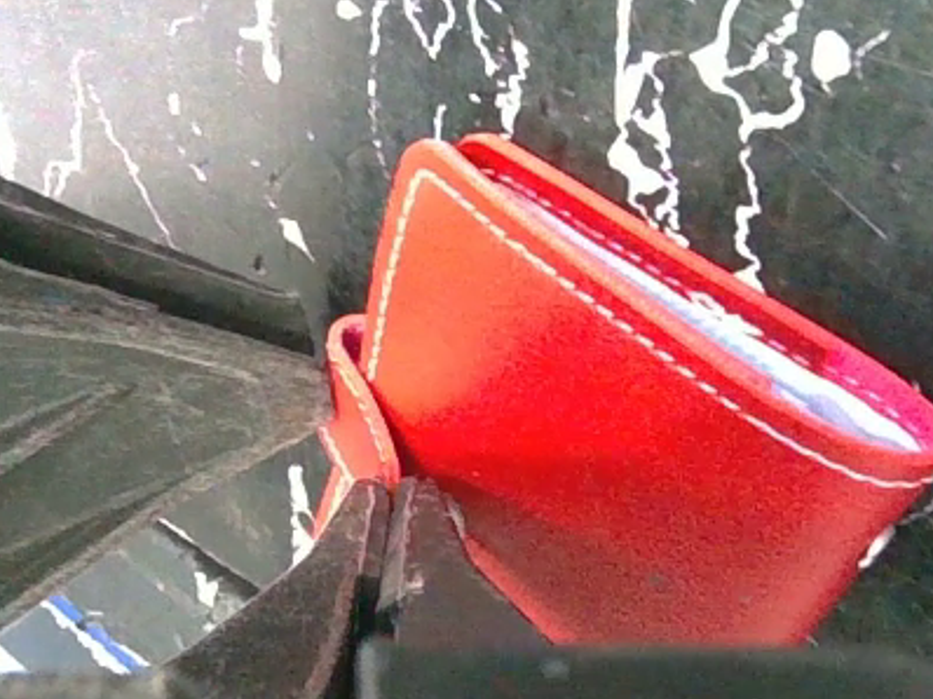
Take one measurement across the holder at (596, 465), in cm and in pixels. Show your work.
True span ≈ 7.4 cm
Edges: (367, 303), (844, 588)
Span in the image = √((844 − 367)² + (588 − 303)²) = 556 px
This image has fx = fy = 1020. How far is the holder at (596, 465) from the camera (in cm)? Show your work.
Depth = focal length × true span ÷ span in the image = 1020 × 7.4 ÷ 556 = 13.6 cm
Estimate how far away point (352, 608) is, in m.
0.09
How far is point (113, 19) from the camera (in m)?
0.19
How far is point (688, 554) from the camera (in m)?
0.13
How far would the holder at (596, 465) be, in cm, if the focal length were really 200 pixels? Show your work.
Depth = focal length × true span ÷ span in the image = 200 × 7.4 ÷ 556 = 2.7 cm
